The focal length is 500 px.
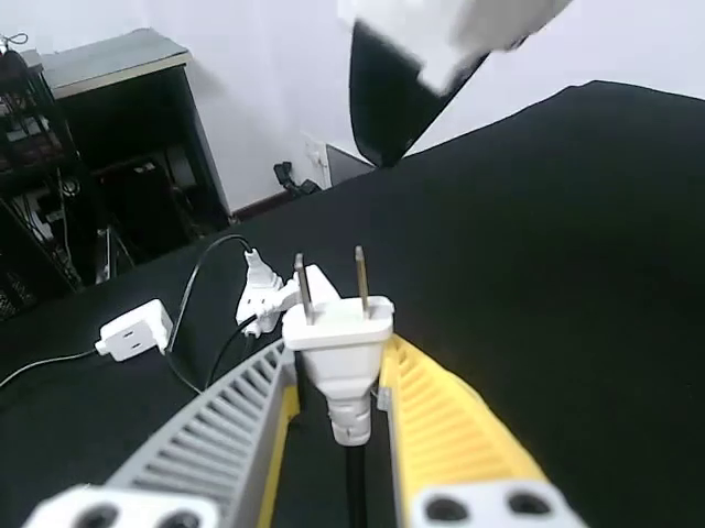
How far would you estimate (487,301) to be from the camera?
1.282ft

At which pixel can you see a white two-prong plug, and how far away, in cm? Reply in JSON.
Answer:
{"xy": [338, 328], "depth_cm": 12.0}

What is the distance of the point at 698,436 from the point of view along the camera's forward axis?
0.924 feet

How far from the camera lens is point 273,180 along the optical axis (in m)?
1.864

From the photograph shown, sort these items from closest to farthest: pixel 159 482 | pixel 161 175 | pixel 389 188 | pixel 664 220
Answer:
pixel 159 482
pixel 664 220
pixel 389 188
pixel 161 175

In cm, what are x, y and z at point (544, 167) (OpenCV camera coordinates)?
(22.2, -9.8, 54.6)

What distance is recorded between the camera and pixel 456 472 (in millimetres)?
84

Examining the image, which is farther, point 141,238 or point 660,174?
point 141,238

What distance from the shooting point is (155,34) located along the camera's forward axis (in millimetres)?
1552

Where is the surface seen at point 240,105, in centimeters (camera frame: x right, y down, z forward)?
(-33.3, -50.9, 167.5)

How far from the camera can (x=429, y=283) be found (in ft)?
1.370

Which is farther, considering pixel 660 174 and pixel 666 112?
pixel 666 112

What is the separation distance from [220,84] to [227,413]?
1.671 metres

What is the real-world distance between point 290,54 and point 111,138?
0.602 meters

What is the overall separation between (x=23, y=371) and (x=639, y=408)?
44.2cm

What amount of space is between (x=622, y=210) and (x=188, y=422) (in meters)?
0.476

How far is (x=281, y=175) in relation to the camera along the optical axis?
1850 millimetres

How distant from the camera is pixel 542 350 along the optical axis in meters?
0.346
